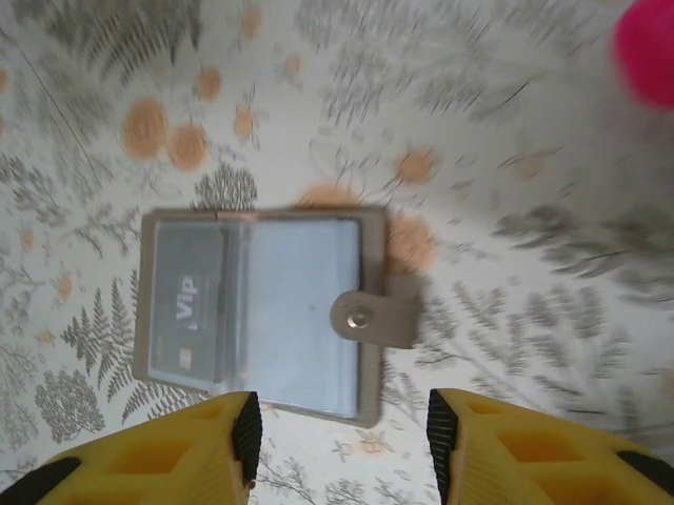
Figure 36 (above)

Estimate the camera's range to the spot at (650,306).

15.6 cm

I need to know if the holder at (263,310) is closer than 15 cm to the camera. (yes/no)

no

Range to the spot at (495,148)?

18.0 cm

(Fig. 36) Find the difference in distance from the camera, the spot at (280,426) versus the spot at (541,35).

4.8 cm

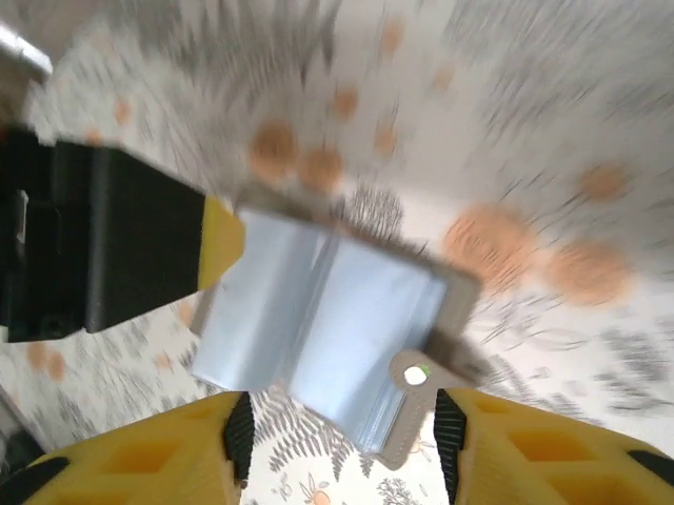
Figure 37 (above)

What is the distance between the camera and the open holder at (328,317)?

22.2 cm

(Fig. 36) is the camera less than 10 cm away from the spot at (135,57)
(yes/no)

no

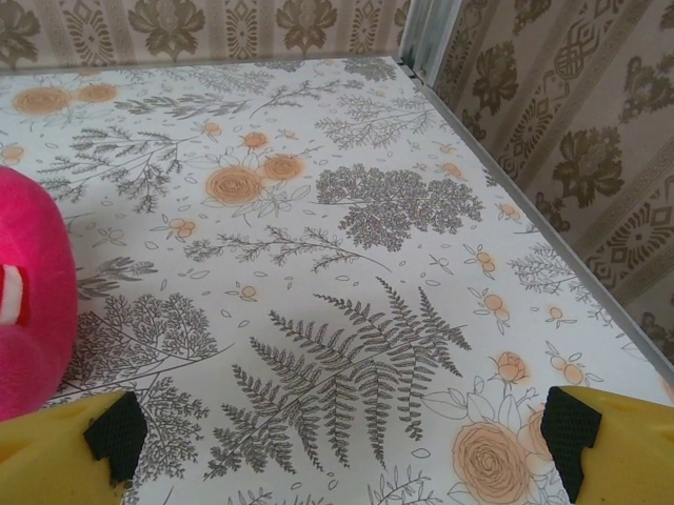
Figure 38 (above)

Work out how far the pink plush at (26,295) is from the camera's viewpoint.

17.6 cm

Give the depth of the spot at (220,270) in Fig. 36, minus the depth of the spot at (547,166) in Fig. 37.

4.5 cm

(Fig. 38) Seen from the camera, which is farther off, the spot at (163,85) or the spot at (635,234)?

the spot at (163,85)

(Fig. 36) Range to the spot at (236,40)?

23.7 cm

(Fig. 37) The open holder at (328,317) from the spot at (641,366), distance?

14.0 cm

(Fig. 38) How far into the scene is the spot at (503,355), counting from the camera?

24.5 cm

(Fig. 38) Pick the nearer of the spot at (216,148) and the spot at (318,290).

the spot at (318,290)

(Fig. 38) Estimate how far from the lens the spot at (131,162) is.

29.9 cm

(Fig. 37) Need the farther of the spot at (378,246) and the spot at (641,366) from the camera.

the spot at (378,246)

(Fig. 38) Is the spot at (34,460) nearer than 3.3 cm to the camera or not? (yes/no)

no

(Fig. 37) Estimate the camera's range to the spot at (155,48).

33.3 cm

